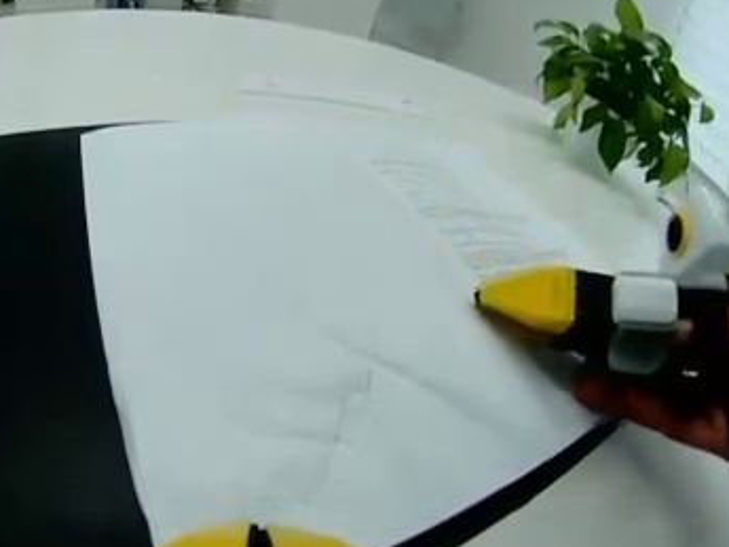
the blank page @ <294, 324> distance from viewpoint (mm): 179
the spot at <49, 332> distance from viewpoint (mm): 134
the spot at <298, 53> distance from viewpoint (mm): 642
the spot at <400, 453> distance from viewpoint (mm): 148
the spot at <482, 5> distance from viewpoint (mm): 2566
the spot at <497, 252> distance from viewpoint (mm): 291
